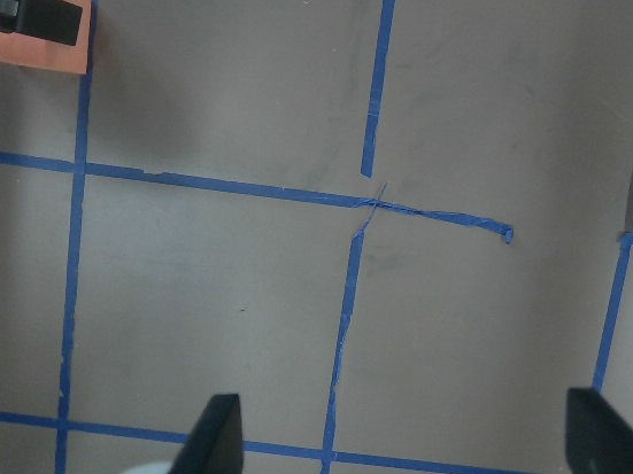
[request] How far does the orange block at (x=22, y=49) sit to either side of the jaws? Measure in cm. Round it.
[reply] 26 cm to the left
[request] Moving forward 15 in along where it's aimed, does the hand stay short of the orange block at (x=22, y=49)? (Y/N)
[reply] N
